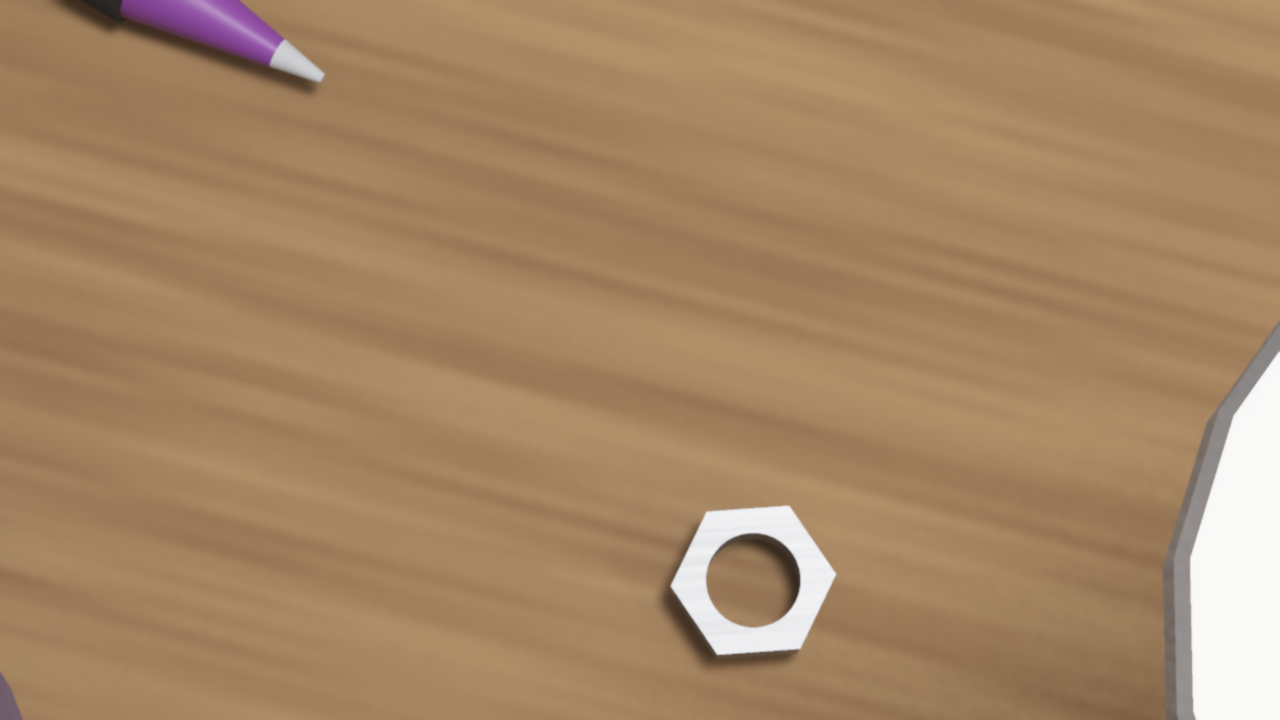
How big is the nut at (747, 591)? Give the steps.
Actual span: about 2.3 cm
Edge pixels: (716, 657), (788, 506)
Span in the image = sqrt((788 - 716)^2 + (657 - 506)^2) = 167 px
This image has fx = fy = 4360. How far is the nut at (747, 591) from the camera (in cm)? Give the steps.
Depth = focal length * actual span / span in the image = 4360 * 2.3 / 167 = 60.0 cm
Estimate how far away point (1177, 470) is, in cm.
59.9
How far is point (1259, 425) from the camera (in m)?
0.29
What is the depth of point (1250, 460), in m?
0.29
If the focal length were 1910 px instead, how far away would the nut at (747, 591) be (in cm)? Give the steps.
Depth = focal length * actual span / span in the image = 1910 * 2.3 / 167 = 26.3 cm
